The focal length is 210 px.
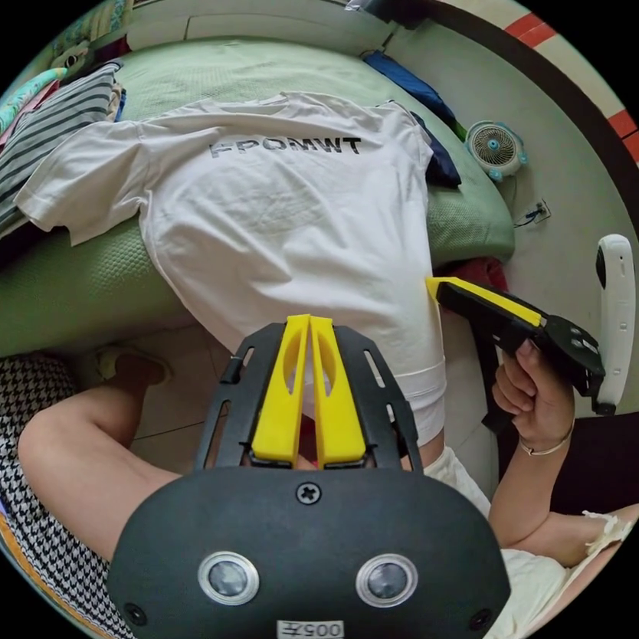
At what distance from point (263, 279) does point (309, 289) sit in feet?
0.187

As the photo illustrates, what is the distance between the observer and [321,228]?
10.85 inches

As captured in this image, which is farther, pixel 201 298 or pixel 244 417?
pixel 201 298

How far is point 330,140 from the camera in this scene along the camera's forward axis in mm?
318

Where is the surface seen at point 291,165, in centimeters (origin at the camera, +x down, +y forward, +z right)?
(-23.3, 27.7, -4.0)

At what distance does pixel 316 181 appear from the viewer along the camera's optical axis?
0.284 metres

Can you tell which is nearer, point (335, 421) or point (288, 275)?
point (335, 421)

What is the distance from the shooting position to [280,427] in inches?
2.61

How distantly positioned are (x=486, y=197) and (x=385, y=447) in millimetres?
862

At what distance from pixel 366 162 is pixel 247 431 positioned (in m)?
0.433

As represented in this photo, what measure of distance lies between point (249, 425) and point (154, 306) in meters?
0.269

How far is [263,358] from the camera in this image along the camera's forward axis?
0.092 m

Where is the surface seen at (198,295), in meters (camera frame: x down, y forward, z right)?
(-0.031, 0.235, -0.145)

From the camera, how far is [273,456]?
0.192 ft

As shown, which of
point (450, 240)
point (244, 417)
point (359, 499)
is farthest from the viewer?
point (450, 240)

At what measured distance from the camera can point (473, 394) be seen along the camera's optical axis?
3.180ft

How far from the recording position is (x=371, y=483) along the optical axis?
0.046 metres

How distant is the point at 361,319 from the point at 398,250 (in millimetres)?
117

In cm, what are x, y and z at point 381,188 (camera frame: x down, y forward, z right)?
(-22.4, 32.2, 10.7)

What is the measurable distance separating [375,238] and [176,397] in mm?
692

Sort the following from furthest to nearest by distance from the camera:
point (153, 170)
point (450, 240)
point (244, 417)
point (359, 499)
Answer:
point (450, 240) → point (153, 170) → point (244, 417) → point (359, 499)

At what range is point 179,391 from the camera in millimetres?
568

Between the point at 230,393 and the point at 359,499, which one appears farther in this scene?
the point at 230,393
